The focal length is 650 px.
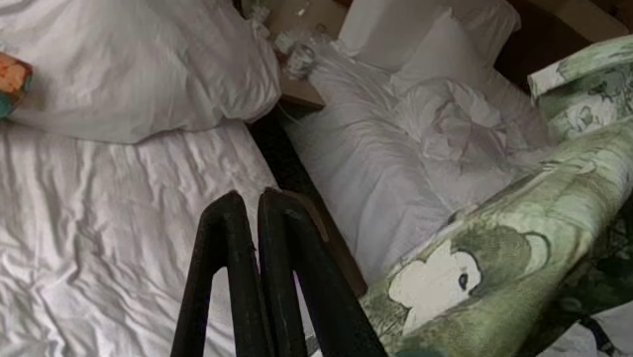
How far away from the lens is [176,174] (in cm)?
119.7

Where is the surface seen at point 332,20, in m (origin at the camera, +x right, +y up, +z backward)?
(0.043, 0.591, -2.522)

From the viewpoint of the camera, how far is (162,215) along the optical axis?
3.532ft

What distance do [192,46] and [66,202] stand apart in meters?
0.42

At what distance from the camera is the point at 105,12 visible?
3.506 feet

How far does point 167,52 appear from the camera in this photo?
3.831 feet

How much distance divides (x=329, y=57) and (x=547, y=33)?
128.5cm

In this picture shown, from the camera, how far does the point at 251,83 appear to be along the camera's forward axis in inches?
55.18

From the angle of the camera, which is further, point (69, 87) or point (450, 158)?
point (450, 158)

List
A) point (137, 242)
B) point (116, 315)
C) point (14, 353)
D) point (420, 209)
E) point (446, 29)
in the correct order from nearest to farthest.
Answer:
point (14, 353) < point (116, 315) < point (137, 242) < point (420, 209) < point (446, 29)

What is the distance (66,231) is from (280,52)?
4.637 feet

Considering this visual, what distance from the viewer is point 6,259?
804 millimetres

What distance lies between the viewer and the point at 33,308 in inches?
30.04

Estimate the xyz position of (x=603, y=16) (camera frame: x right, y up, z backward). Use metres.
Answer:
(1.204, 0.684, -3.087)

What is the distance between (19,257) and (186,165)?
0.46 metres

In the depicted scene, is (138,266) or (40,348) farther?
(138,266)

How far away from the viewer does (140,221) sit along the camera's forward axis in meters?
1.03
